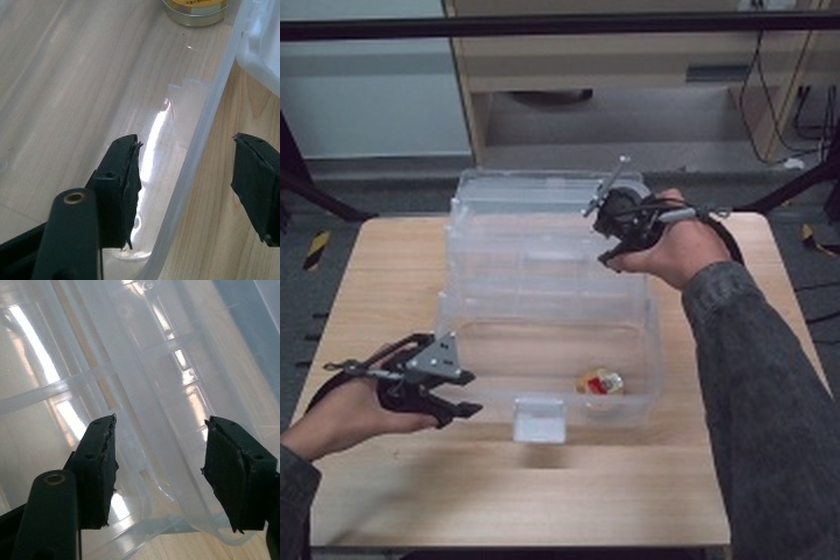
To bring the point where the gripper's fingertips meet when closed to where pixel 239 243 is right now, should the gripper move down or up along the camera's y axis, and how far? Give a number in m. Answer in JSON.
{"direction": "down", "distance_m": 0.063}

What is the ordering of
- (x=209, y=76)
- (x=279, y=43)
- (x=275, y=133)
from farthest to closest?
(x=209, y=76) > (x=275, y=133) > (x=279, y=43)

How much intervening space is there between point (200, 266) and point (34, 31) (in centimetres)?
25.9

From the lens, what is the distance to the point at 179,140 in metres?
0.198

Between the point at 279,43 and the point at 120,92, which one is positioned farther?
the point at 120,92

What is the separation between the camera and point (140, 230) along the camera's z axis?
0.183 m

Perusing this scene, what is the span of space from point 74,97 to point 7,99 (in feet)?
0.211

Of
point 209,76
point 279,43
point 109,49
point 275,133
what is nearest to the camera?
point 279,43

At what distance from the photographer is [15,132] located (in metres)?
0.229

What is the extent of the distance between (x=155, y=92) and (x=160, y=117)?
23mm

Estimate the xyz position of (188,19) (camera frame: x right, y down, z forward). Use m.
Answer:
(0.043, -0.107, 0.220)

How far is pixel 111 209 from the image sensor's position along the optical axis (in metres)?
0.076

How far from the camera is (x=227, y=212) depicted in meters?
0.175

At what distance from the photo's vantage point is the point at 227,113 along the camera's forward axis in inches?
7.75

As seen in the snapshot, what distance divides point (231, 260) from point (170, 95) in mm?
133

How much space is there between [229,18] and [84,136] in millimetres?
167

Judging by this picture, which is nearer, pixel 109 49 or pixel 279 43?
pixel 279 43

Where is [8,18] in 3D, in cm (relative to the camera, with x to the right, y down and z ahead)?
(-13.5, -12.6, 27.2)

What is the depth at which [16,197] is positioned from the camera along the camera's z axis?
0.210m

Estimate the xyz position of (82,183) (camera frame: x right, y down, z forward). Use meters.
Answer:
(-0.045, 0.034, 0.203)

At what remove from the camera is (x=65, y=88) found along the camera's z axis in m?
0.233

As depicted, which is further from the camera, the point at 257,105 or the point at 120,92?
the point at 120,92

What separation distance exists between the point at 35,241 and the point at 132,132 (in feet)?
0.474

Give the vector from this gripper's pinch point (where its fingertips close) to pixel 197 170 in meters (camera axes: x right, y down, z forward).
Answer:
(0.024, 0.016, 0.076)

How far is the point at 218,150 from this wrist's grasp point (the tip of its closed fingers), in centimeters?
8.7

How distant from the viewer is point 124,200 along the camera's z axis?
0.258ft

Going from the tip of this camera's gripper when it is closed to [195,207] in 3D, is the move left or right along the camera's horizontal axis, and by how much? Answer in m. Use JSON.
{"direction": "right", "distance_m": 0.021}
